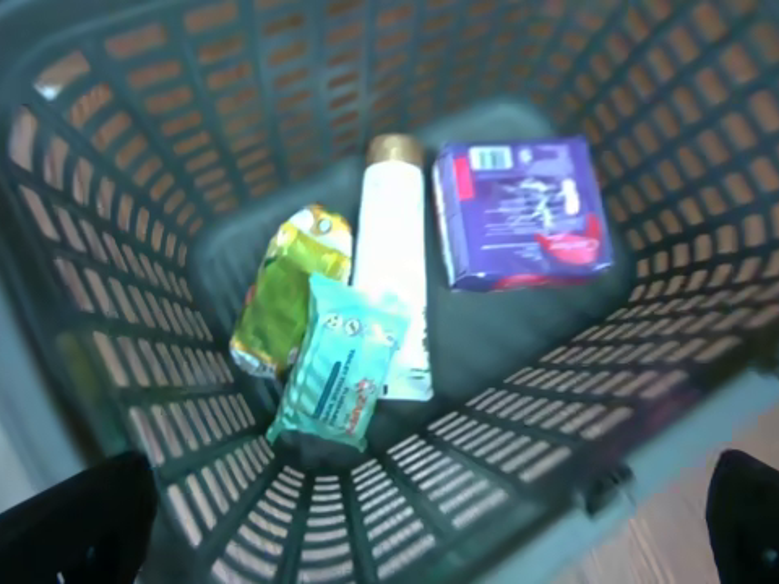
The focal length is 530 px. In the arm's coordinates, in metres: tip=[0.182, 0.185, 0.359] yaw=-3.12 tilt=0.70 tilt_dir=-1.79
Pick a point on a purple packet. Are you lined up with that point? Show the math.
Purple packet: pixel (521, 213)
Going straight down, the gripper lands at: (337, 426)
Error right in the image ~ 0.138 m
Error up in the image ~ 0.169 m
Image right, in the arm's axes = (cos(yaw), sin(yaw)) = (cos(-3.12), sin(-3.12)) = (-1.000, -0.022)
Image up, in the arm's axes = (-sin(yaw), cos(yaw)) = (0.022, -1.000)
Move = error right * image right + error up * image up = 0.138 * (-1.000, -0.022) + 0.169 * (0.022, -1.000) = (-0.134, -0.172) m
New position = tip + move = (0.182, 0.185) + (-0.134, -0.172) = (0.048, 0.013) m
Distance to move = sqrt((-0.134)**2 + (-0.172)**2) = 0.218 m
Lined up (within 0.02 m)? 0.218 >= 0.02, so no
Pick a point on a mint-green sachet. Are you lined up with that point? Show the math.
Mint-green sachet: pixel (336, 360)
Going straight down, the gripper lands at: (337, 426)
Error right in the image ~ -0.003 m
Error up in the image ~ 0.047 m
Image right, in the arm's axes = (cos(yaw), sin(yaw)) = (cos(-3.12), sin(-3.12)) = (-1.000, -0.022)
Image up, in the arm's axes = (-sin(yaw), cos(yaw)) = (0.022, -1.000)
Move = error right * image right + error up * image up = -0.003 * (-1.000, -0.022) + 0.047 * (0.022, -1.000) = (0.004, -0.047) m
New position = tip + move = (0.182, 0.185) + (0.004, -0.047) = (0.186, 0.138) m
Distance to move = sqrt(0.004**2 + (-0.047)**2) = 0.047 m
Lined up (within 0.02 m)? 0.047 >= 0.02, so no
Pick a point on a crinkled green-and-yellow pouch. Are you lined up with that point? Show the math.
Crinkled green-and-yellow pouch: pixel (286, 292)
Going straight down, the gripper lands at: (337, 426)
Error right in the image ~ -0.042 m
Error up in the image ~ 0.095 m
Image right, in the arm's axes = (cos(yaw), sin(yaw)) = (cos(-3.12), sin(-3.12)) = (-1.000, -0.022)
Image up, in the arm's axes = (-sin(yaw), cos(yaw)) = (0.022, -1.000)
Move = error right * image right + error up * image up = -0.042 * (-1.000, -0.022) + 0.095 * (0.022, -1.000) = (0.044, -0.094) m
New position = tip + move = (0.182, 0.185) + (0.044, -0.094) = (0.226, 0.091) m
Distance to move = sqrt(0.044**2 + (-0.094)**2) = 0.104 m
Lined up (within 0.02 m)? 0.104 >= 0.02, so no
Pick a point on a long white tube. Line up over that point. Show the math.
Long white tube: pixel (391, 268)
Going straight down, the gripper lands at: (337, 426)
Error right in the image ~ 0.039 m
Error up in the image ~ 0.124 m
Image right, in the arm's axes = (cos(yaw), sin(yaw)) = (cos(-3.12), sin(-3.12)) = (-1.000, -0.022)
Image up, in the arm's axes = (-sin(yaw), cos(yaw)) = (0.022, -1.000)
Move = error right * image right + error up * image up = 0.039 * (-1.000, -0.022) + 0.124 * (0.022, -1.000) = (-0.036, -0.125) m
New position = tip + move = (0.182, 0.185) + (-0.036, -0.125) = (0.146, 0.060) m
Distance to move = sqrt((-0.036)**2 + (-0.125)**2) = 0.130 m
Lined up already (within 0.02 m)? 0.130 >= 0.02, so no
